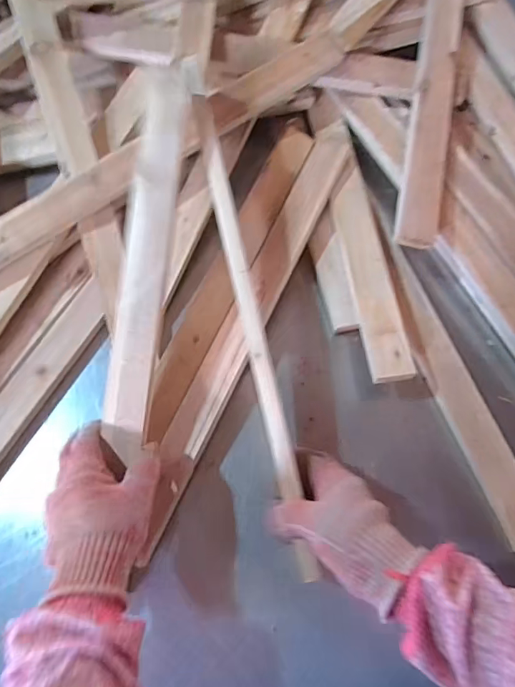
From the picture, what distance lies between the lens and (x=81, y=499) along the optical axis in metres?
0.385

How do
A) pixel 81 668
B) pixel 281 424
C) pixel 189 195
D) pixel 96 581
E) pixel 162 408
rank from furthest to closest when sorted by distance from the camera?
1. pixel 189 195
2. pixel 162 408
3. pixel 281 424
4. pixel 96 581
5. pixel 81 668

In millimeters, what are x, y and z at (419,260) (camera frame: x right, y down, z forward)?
(199, -102, 596)

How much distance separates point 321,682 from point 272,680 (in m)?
0.045

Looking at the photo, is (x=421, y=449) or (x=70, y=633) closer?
(x=70, y=633)

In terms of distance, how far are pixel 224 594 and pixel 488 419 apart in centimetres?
31.7

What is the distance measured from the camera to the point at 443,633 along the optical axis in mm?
338

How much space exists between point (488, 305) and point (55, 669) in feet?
1.681

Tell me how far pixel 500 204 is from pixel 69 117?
48.6cm

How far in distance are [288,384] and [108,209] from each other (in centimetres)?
27.3

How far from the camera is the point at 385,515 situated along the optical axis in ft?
1.346

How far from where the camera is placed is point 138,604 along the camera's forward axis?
18.03 inches

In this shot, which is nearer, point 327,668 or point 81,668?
point 81,668

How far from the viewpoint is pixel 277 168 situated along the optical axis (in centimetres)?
56.9

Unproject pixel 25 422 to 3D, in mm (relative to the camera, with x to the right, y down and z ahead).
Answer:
(-243, 83, 508)

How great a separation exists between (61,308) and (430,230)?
0.402 metres

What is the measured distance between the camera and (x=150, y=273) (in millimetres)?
434

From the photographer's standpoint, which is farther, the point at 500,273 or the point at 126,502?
the point at 500,273

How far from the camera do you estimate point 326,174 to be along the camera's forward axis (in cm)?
55.2

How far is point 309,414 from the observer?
0.525 meters

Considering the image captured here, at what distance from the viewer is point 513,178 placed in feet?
1.877

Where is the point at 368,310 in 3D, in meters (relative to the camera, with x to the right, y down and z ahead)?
(0.115, -0.034, 0.508)

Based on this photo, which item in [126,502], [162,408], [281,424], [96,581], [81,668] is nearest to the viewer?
[81,668]
